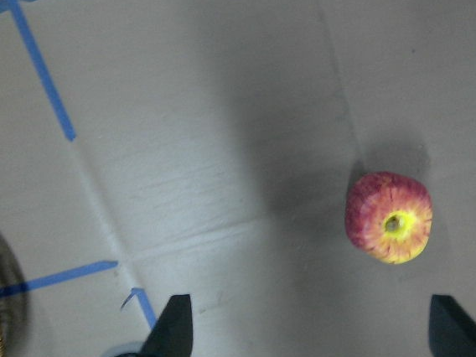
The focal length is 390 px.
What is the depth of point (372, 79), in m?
0.317
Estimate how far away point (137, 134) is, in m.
0.330
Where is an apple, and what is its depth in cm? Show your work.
Pixel: (388, 216)
Edge pixels: (382, 260), (394, 173)
Size in the image = sqrt((394 - 382)**2 + (260 - 173)**2) = 88 px
Physical size ~ 6.5 cm
Depth = focal length * physical size / size in the image = 390 * 6.5 / 88 = 28.8 cm
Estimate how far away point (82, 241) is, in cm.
35.6
